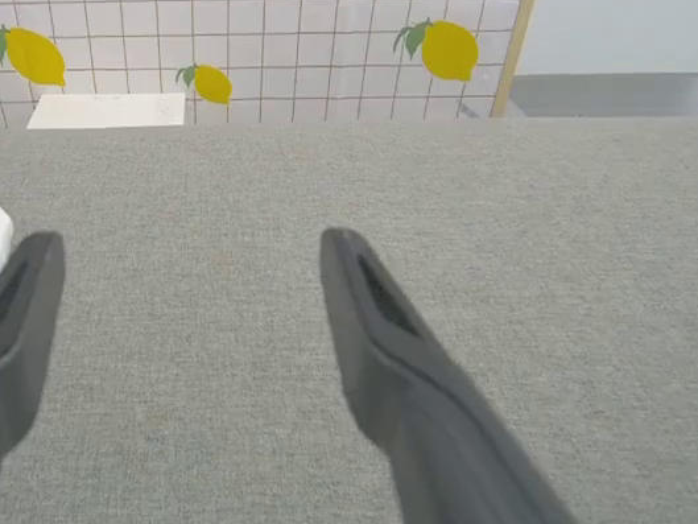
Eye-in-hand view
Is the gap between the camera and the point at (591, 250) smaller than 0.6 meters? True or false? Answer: True
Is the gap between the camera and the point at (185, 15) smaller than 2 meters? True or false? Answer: True
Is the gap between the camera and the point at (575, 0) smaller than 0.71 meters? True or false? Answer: False
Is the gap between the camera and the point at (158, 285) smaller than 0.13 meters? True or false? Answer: False
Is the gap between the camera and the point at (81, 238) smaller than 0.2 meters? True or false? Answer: False
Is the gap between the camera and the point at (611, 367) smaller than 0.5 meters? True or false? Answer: True
